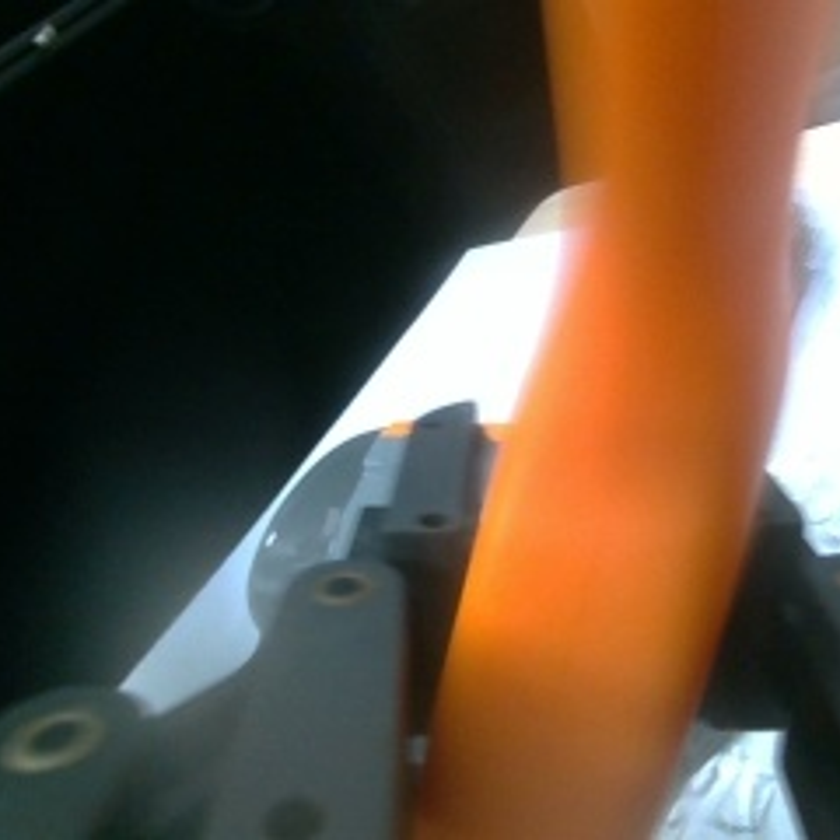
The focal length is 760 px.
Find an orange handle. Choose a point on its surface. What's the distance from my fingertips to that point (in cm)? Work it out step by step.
Where the fingertips would meet: pixel (555, 463), depth ≈ 11.2 cm
Orange handle: pixel (624, 495), depth ≈ 7.6 cm
Forward = object depth - fingertip depth = 7.6 - 11.2 = -3.6 cm
Right of the fingertips ≈ 0.4 cm
Down from the fingertips ≈ 0.1 cm
Total distance = √(forward² + right² + down²) = √((-3.6)² + 0.4² + 0.1²) = 3.6 cm
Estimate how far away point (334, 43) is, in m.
1.14
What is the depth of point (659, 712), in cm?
7.4
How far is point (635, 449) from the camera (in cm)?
7.6
